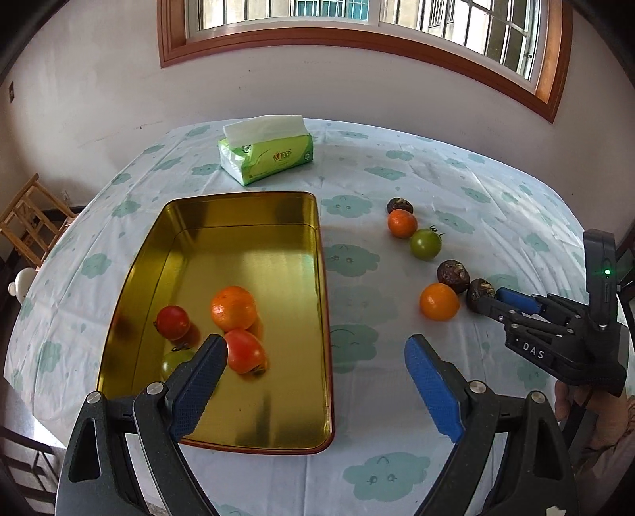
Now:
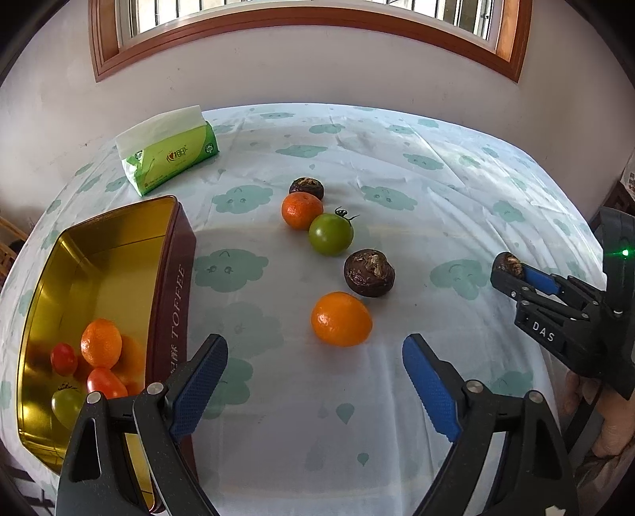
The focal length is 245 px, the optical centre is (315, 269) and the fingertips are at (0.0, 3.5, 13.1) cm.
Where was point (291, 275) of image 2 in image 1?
[398, 270]
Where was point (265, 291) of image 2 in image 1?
[381, 279]
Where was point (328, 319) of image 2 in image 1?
[437, 300]
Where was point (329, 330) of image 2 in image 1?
[436, 307]
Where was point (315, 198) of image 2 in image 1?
[413, 215]
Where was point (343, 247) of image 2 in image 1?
[434, 255]
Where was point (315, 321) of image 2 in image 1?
[423, 301]
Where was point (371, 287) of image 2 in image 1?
[458, 284]
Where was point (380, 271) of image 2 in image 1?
[463, 275]
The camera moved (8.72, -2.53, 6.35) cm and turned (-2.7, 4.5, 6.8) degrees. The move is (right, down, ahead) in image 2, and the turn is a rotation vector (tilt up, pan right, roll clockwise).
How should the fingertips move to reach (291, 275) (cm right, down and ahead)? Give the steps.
Match in image 1: (398, 270)
Lens distortion: small
Corrected for the turn = (398, 270) rotated by (2.7, -4.5, -6.8) degrees = (376, 250)
Parallax in x = 376 - 291 = 85 px
Pixels from centre = 376 - 315 = 61 px
Depth = (focal length · move right - pixels from centre · move ahead) / parallax = (245 · 8.72 - 61 · 6.35) / 85 = (2136.4 - 387.35) / 85 = 1749.05 / 85 = 20.6 cm
Right of the camera = (x - centre x) · depth / focal length = (291 - 315) · 20.6 / 245 = -2.0 cm
Down from the camera = (y - centre y) · depth / focal length = (275 - 269) · 20.6 / 245 = 0.5 cm
From the fingertips = (right, down, depth) - fingertips = (-2.0, 0.5, 20.6) - (0.0, 3.5, 13.1) = (-2.0, -3.0, 7.5) cm
If I closed now, would that point be between the fingertips? no
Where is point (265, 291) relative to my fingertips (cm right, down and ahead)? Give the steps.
Match in image 1: (381, 279)
Lens distortion: small
Corrected for the turn = (381, 279) rotated by (2.7, -4.5, -6.8) degrees = (361, 261)
Parallax in x = 361 - 265 = 96 px
Pixels from centre = 361 - 315 = 46 px
Depth = (focal length · move right - pixels from centre · move ahead) / parallax = (245 · 8.72 - 46 · 6.35) / 96 = (2136.4 - 292.1) / 96 = 1844.3 / 96 = 19.2 cm
Right of the camera = (x - centre x) · depth / focal length = (265 - 315) · 19.2 / 245 = -3.9 cm
Down from the camera = (y - centre y) · depth / focal length = (291 - 269) · 19.2 / 245 = 1.7 cm
From the fingertips = (right, down, depth) - fingertips = (-3.9, 1.7, 19.2) - (0.0, 3.5, 13.1) = (-3.9, -1.8, 6.1) cm
If I closed now, would that point be between the fingertips? no
